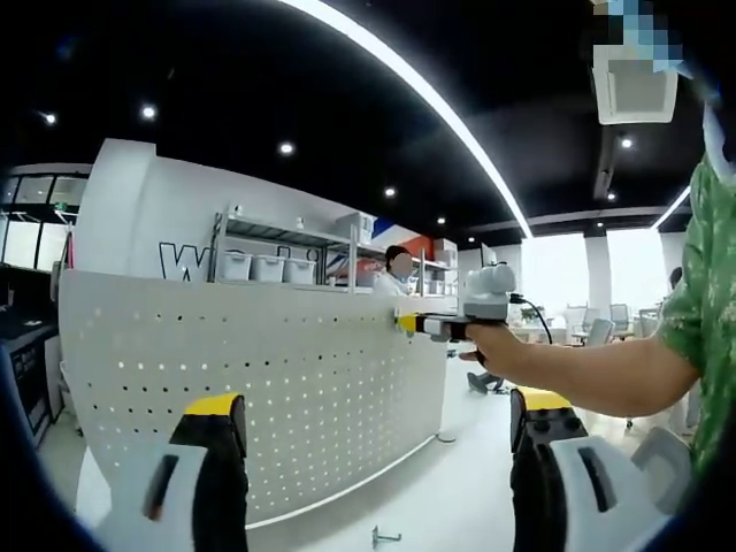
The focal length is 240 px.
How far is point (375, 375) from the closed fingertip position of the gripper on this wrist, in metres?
0.282

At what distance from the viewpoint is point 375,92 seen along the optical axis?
1.766 meters

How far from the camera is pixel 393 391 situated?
0.418 m

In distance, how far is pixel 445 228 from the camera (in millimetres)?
5241

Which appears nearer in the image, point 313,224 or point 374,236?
point 313,224

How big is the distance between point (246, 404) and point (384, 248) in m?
3.174

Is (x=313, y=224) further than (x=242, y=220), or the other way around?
(x=313, y=224)

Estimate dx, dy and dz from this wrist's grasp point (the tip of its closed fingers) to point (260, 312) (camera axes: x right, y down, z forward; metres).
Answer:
(-0.128, -0.016, 0.133)

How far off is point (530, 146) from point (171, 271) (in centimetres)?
429.6

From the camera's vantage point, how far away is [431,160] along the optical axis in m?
2.880

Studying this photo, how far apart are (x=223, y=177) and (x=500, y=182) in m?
3.350

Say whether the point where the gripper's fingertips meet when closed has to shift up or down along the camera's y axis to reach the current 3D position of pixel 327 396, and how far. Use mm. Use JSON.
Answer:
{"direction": "down", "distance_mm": 112}

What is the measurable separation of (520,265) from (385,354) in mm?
5888

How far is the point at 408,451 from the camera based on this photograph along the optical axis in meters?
0.454

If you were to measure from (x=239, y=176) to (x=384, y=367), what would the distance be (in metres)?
2.929

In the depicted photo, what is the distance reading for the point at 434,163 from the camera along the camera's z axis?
295.3 cm

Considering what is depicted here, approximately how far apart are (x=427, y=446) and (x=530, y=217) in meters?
5.131

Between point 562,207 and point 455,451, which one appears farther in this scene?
point 562,207

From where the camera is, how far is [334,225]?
3.358m

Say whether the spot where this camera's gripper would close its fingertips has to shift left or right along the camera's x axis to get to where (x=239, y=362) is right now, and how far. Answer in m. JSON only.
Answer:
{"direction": "left", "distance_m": 0.148}

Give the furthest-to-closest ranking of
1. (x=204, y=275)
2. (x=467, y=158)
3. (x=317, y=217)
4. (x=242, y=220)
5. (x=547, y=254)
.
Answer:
(x=547, y=254) > (x=317, y=217) > (x=467, y=158) > (x=204, y=275) > (x=242, y=220)

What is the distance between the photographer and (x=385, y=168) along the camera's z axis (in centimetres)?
308.9

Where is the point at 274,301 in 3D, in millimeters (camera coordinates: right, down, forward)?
(-117, 24, 270)

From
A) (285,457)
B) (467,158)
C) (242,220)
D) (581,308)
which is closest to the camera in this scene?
(285,457)

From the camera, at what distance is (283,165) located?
2.739 meters

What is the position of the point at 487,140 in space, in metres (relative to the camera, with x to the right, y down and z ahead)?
(1.347, -1.676, 2.311)

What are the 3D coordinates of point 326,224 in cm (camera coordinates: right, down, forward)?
(-67.6, -80.8, 334.3)
